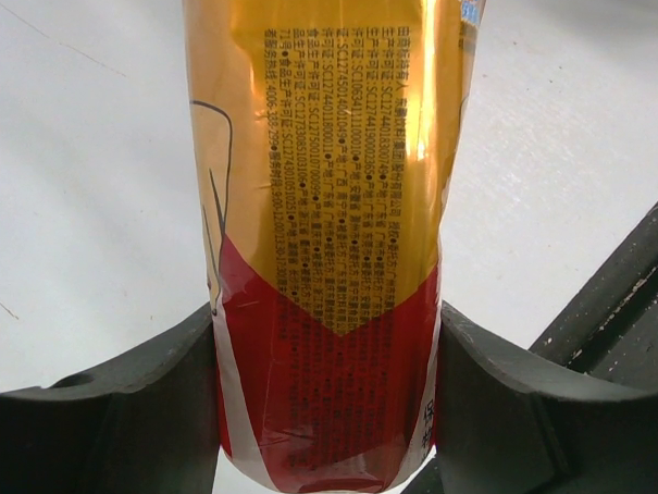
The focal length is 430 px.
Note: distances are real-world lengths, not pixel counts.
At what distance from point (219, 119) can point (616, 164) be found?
10.83 inches

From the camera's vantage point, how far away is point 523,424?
0.07 metres

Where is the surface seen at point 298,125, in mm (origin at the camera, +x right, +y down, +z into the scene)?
(-6, -22, 79)

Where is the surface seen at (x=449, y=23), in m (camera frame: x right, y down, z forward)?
(0.021, -0.040, 0.074)

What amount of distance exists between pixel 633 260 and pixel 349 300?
10.07 inches

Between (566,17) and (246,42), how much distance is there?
281mm

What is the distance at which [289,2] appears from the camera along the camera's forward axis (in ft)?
0.24

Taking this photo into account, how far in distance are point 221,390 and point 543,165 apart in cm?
24.7

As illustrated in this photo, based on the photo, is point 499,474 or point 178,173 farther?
point 178,173

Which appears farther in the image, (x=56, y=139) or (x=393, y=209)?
(x=56, y=139)

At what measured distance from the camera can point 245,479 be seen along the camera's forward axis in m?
0.30

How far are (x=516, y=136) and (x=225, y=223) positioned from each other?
0.801 ft

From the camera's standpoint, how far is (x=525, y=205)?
0.27 metres

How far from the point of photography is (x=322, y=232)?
0.09m

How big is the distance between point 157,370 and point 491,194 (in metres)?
0.25

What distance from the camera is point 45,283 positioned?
329mm

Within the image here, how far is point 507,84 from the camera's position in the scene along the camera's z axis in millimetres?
276

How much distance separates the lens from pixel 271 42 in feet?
0.24

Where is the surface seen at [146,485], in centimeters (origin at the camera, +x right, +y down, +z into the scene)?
(-3.3, 4.3, 7.7)

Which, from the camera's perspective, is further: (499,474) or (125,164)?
(125,164)

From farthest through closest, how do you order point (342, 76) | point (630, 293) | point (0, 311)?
point (0, 311) > point (630, 293) > point (342, 76)

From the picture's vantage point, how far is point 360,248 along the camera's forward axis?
0.09 m

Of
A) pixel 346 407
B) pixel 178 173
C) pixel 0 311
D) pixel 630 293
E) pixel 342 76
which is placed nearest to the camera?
pixel 342 76
